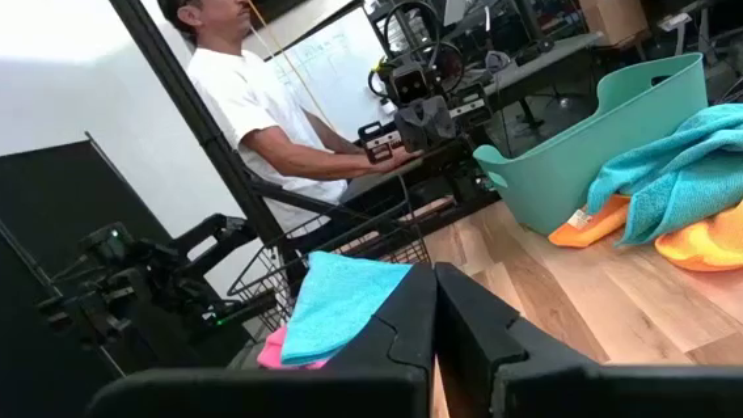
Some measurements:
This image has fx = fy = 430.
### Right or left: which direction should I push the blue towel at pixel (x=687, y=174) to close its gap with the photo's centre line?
Left

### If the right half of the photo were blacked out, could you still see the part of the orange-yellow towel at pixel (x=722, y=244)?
No

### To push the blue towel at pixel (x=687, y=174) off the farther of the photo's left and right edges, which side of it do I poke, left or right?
Right

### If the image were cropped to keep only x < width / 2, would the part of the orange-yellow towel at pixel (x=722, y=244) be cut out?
Yes

